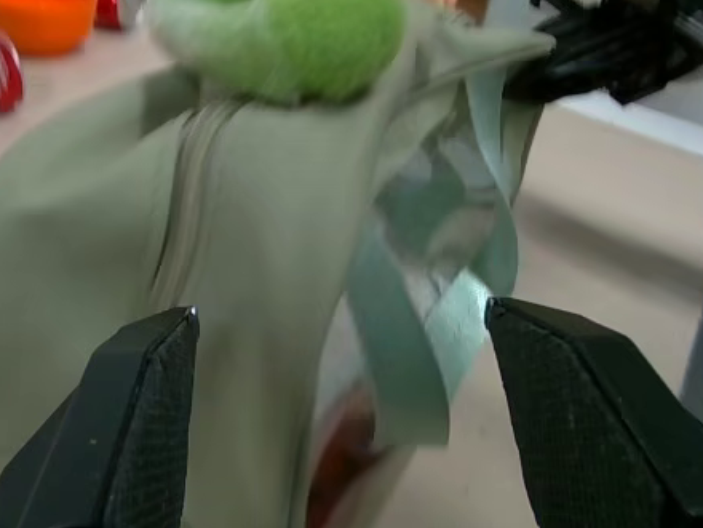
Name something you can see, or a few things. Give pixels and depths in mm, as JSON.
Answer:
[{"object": "keychain", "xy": [281, 29], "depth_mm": 129}]

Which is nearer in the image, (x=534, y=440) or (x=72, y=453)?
(x=72, y=453)

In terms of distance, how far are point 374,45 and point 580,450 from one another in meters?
0.092

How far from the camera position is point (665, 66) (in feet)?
0.959

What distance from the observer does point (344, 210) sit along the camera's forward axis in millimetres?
118

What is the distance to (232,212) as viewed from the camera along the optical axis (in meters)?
0.120

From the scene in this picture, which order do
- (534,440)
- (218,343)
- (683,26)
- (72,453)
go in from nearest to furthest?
(72,453) → (534,440) → (218,343) → (683,26)

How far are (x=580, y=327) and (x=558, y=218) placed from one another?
393mm

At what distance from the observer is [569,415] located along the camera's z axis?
7.7 centimetres

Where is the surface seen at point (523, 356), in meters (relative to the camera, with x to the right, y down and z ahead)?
(0.025, 0.013, 0.093)

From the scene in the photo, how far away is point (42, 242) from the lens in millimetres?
127

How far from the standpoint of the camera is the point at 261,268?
116mm

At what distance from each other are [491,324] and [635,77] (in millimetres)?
228

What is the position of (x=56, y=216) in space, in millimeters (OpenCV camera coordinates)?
(-61, -10, 125)

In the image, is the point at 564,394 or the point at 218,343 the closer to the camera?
the point at 564,394

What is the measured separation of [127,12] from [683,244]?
20.72 inches

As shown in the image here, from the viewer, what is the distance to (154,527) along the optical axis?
6.8 cm

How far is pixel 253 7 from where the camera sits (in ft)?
0.434
